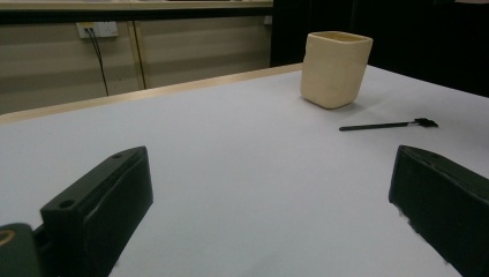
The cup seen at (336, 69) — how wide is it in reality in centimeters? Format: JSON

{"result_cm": 10.1}

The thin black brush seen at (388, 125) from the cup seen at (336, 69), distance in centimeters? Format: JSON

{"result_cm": 11.4}

